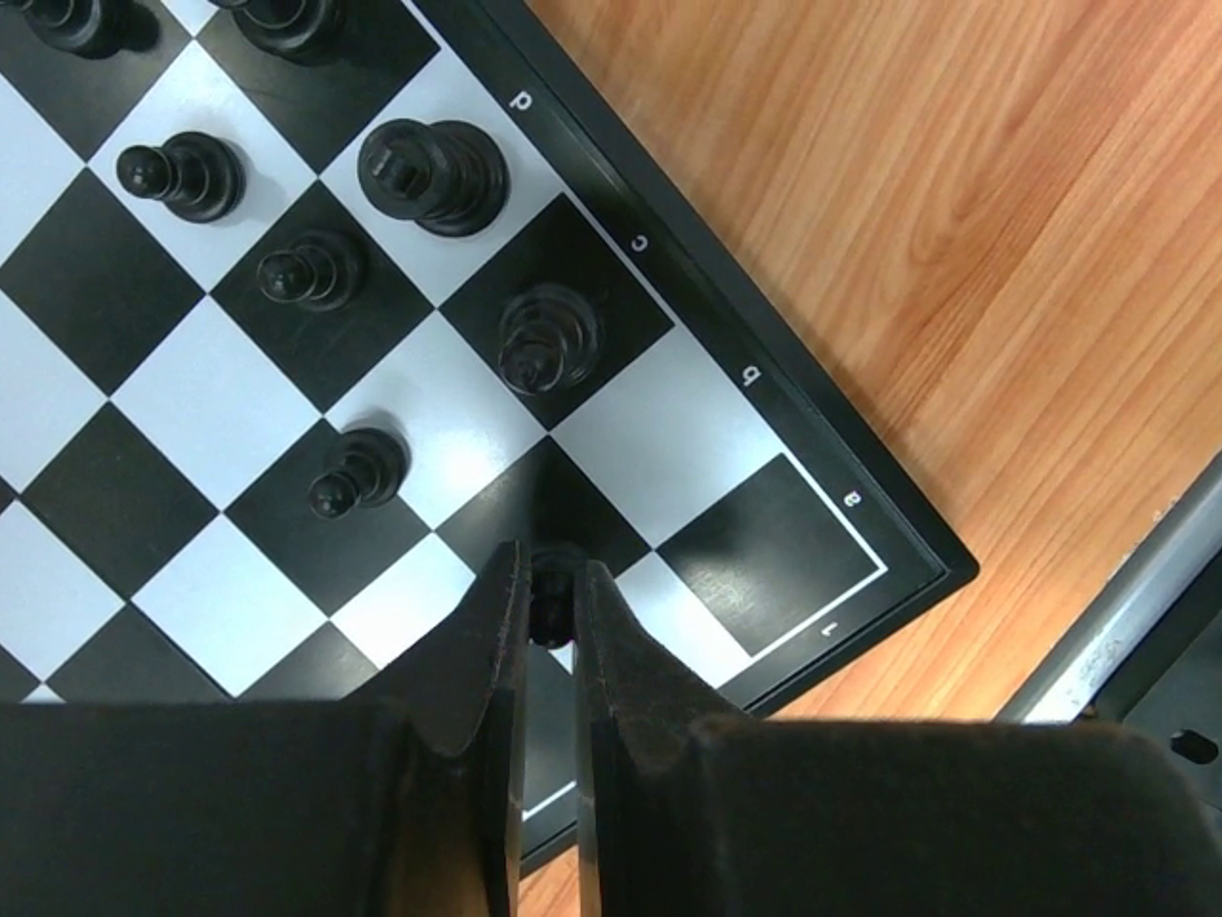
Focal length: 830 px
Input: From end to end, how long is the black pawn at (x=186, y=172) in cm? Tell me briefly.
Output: Somewhere around 2.0 centimetres.
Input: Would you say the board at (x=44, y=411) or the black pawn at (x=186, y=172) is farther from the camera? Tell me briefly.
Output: The board, by depth.
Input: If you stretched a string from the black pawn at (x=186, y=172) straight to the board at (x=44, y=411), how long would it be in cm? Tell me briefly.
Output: Just about 6.3 centimetres.
